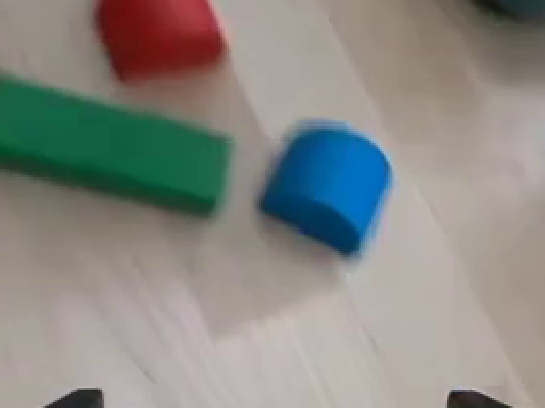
A guess about which side of the blue cylinder at (329, 182) the green bar is on turned out correct. Which side was guessed, left or right?
Left.

To stop the blue cylinder at (329, 182) from being pushed sideways into the red block at (158, 17), which side of the blue cylinder at (329, 182) should a stopper go on, left or right, as the camera sees it?
Left.

In pixel coordinates with the origin at the top-left and y increasing downward, which has the larger y value: the green bar or the red block at (158, 17)?
The green bar.

